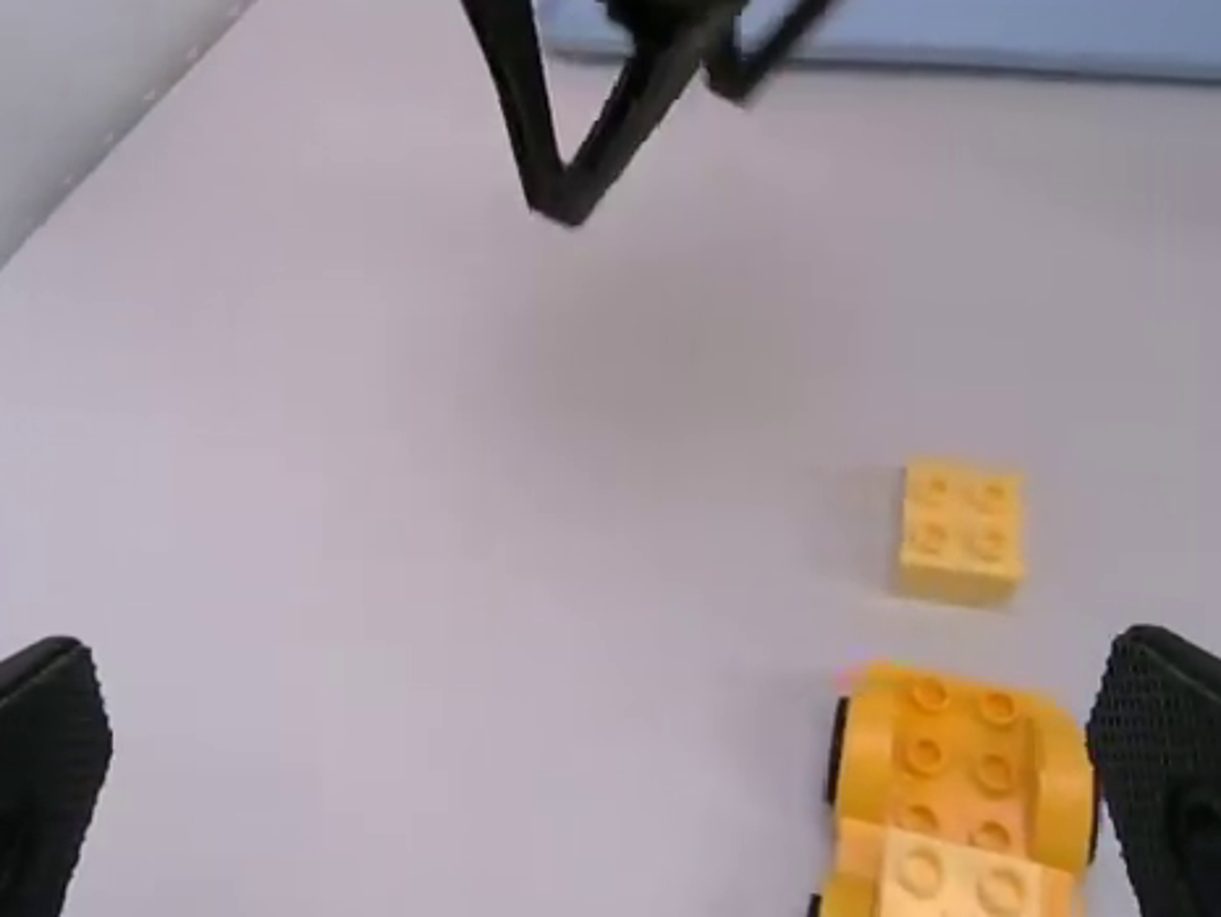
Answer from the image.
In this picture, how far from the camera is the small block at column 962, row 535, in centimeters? 29.3
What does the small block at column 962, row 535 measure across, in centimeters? 3.4
